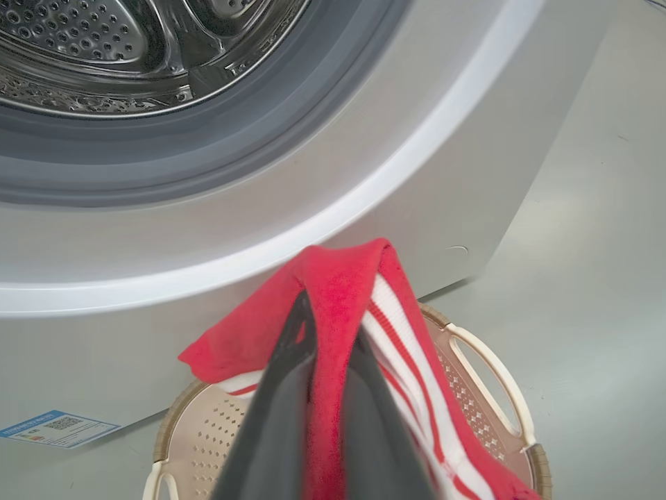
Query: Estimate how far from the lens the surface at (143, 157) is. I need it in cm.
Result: Maybe 19.2 centimeters.
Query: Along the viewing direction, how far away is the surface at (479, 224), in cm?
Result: The surface at (479, 224) sits about 37.0 centimeters away.
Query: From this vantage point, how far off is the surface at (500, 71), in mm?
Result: It's about 213 millimeters away.
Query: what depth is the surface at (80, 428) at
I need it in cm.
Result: I'd estimate 34.0 centimeters.
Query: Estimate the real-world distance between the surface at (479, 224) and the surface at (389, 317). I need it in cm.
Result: Around 32.2 centimeters.
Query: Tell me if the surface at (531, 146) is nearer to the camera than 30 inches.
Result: Yes
